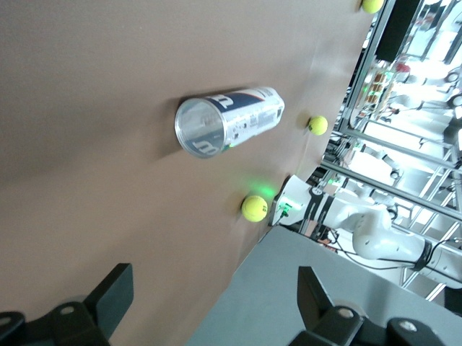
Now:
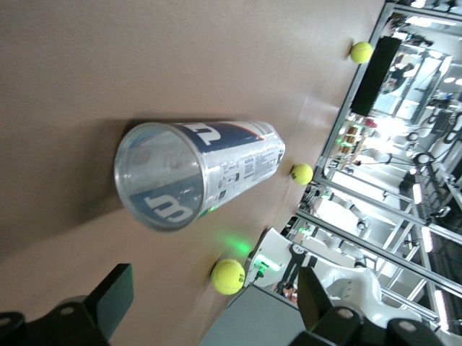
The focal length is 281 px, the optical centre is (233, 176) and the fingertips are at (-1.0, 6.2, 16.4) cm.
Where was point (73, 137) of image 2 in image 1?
[155, 110]
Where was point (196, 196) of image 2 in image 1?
[221, 140]
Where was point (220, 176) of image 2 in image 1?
[234, 125]
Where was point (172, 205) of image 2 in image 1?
[208, 146]
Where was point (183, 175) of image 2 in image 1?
[213, 128]
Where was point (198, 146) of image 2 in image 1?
[219, 109]
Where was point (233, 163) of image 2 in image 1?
[242, 118]
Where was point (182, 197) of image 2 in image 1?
[213, 142]
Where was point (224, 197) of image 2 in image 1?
[238, 138]
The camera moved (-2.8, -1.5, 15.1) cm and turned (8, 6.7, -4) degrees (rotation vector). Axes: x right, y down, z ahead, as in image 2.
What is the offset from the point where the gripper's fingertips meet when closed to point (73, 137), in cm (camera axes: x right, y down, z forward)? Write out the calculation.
Same point in image 1: (155, 110)
Lens distortion: small
With the camera's turn undone = (155, 110) rotated by (-8, -6.7, 4) degrees = (124, 142)
Parallax in x = 124 - 73 = 51 px
Pixels from centre = 124 - 233 = -109 px
Depth = (focal length × move right - pixels from centre × move ahead) / parallax = (281 × (-2.8) - (-109) × 15.1) / 51 = (-786.8 - (-1645.9)) / 51 = 859.1 / 51 = 16.8 cm
Right of the camera = (x - centre x) × depth / focal length = (73 - 233) × 16.8 / 281 = -9.6 cm
Down from the camera = (y - centre y) × depth / focal length = (137 - 176) × 16.8 / 281 = -2.3 cm
Offset = (right, down, depth) - fingertips = (-9.6, -2.3, 16.8) - (-1.0, 6.2, 16.4) = (-8.6, -8.5, 0.4) cm
Would closing now pinch that exact spot? no
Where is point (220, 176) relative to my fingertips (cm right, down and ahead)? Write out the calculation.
Same point in image 1: (234, 125)
Lens distortion: small
With the camera's turn undone = (234, 125) rotated by (-8, -6.7, 4) degrees = (203, 164)
Parallax in x = 203 - 220 = -17 px
Pixels from centre = 203 - 233 = -30 px
Depth = (focal length × move right - pixels from centre × move ahead) / parallax = (281 × (-2.8) - (-30) × 15.1) / (-17) = (-786.8 - (-453)) / (-17) = -333.8 / (-17) = 19.6 cm
Right of the camera = (x - centre x) × depth / focal length = (220 - 233) × 19.6 / 281 = -0.9 cm
Down from the camera = (y - centre y) × depth / focal length = (176 - 176) × 19.6 / 281 = 0.0 cm
Offset = (right, down, depth) - fingertips = (-0.9, 0.0, 19.6) - (-1.0, 6.2, 16.4) = (0.1, -6.2, 3.2) cm
Would closing now pinch that exact spot? no
